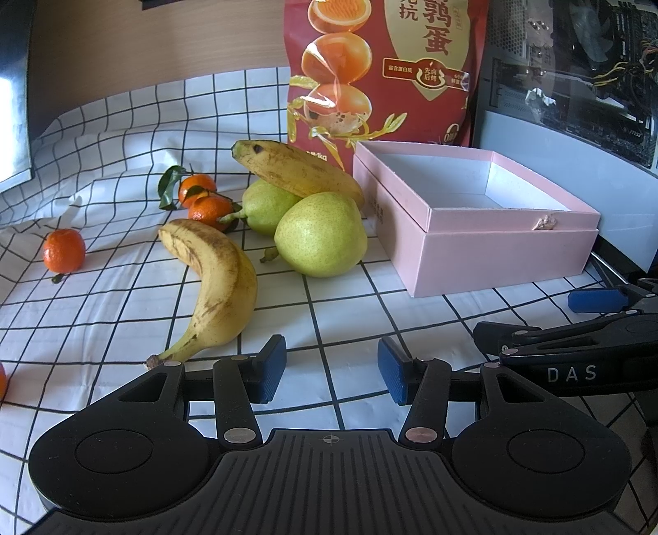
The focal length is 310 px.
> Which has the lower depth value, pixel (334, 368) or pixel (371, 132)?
pixel (334, 368)
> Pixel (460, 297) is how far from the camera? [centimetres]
21.0cm
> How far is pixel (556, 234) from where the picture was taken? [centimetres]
19.0cm
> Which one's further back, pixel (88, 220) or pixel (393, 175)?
pixel (88, 220)
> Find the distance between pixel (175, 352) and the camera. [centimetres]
15.0cm
